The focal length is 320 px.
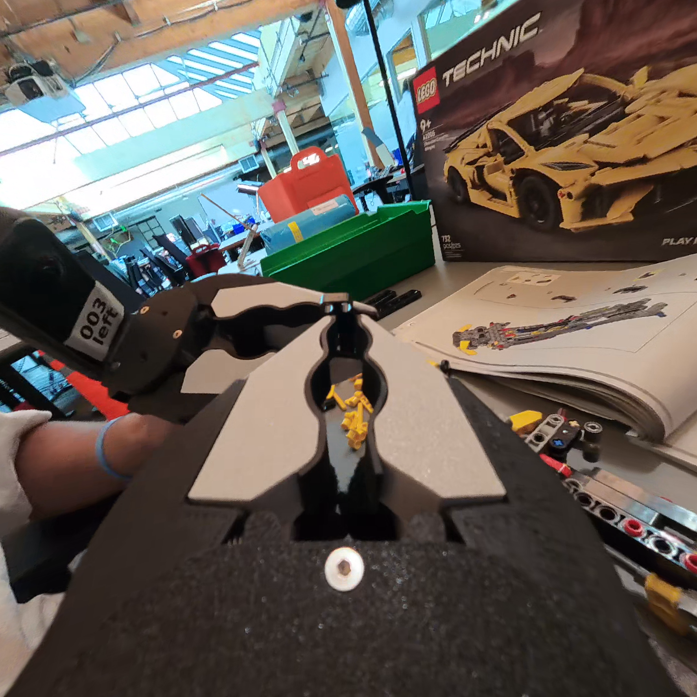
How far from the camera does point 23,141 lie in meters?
4.349

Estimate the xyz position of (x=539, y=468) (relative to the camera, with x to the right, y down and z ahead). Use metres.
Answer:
(0.042, 0.026, 0.069)

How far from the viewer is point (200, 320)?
7.53 inches

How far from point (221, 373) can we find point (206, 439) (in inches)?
3.70

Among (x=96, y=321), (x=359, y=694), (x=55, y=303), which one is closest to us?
(x=359, y=694)

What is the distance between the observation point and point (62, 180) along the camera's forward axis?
5.018 metres

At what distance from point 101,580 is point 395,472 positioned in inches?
2.14

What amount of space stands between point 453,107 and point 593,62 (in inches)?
6.08

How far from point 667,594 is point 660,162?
1.133 ft

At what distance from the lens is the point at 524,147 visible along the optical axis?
35.8 cm

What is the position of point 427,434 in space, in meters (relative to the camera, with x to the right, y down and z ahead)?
(0.019, 0.021, 0.077)

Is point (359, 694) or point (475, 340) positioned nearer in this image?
point (359, 694)

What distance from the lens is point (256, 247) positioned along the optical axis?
10.785 ft

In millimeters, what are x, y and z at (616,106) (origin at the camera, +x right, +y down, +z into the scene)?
(240, -216, 284)

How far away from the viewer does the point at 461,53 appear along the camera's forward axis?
365 mm

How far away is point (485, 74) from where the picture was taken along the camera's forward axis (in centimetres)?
35.4

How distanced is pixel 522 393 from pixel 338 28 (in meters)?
6.045

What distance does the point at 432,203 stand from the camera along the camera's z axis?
499 mm

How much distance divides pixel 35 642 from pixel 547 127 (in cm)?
59.0

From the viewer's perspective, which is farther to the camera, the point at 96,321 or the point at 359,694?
the point at 96,321

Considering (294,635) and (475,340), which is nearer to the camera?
(294,635)

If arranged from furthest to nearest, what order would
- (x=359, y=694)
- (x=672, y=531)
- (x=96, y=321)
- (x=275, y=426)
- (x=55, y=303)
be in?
(x=96, y=321) → (x=55, y=303) → (x=672, y=531) → (x=275, y=426) → (x=359, y=694)

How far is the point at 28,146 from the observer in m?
4.422
